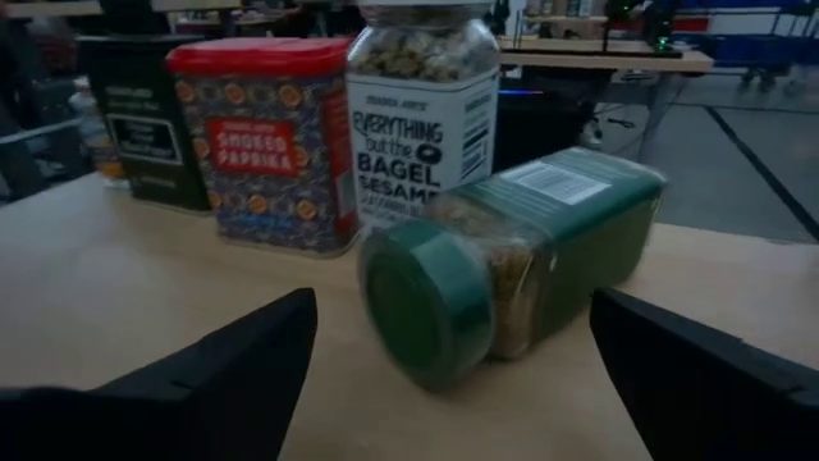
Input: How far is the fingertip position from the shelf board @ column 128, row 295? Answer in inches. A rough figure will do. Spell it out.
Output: Five inches
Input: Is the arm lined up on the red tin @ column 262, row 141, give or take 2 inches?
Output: No
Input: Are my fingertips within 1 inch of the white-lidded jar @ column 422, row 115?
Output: No
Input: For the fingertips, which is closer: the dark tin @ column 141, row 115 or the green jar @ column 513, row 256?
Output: The green jar
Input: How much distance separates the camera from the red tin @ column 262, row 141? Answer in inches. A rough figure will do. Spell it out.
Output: Six inches
